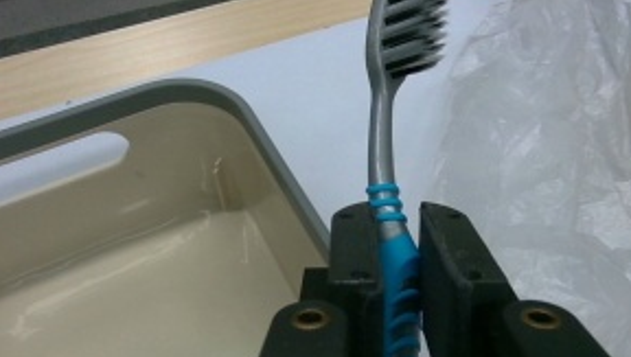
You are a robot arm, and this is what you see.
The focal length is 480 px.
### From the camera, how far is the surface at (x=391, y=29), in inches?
Approx. 4.0 inches

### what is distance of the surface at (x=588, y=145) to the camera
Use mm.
Approx. 209 millimeters

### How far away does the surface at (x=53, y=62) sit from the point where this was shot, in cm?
Approx. 40.9 centimeters

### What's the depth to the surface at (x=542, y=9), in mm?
Approx. 302 millimeters

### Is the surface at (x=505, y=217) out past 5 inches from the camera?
Yes

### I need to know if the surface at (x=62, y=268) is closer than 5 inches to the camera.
No

